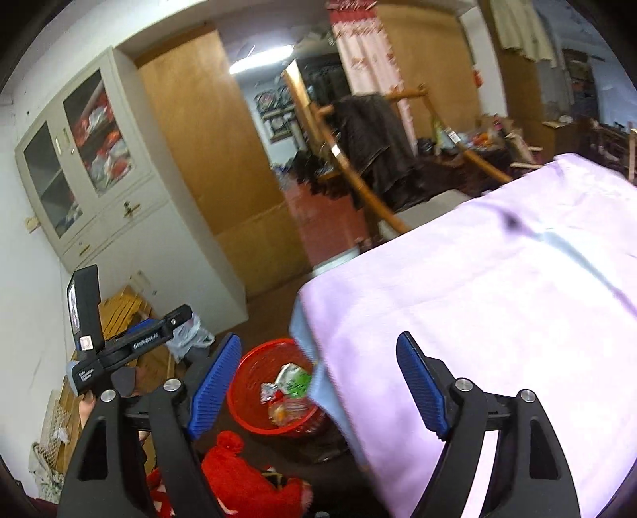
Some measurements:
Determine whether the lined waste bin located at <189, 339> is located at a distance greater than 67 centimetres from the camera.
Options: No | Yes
Yes
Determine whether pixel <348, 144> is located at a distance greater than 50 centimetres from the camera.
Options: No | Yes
Yes
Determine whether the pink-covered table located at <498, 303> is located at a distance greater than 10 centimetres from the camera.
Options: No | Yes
Yes
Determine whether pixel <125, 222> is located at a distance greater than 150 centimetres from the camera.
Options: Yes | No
No
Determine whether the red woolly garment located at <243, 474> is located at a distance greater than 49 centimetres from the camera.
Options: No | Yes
No
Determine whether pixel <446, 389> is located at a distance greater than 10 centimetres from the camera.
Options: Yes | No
No
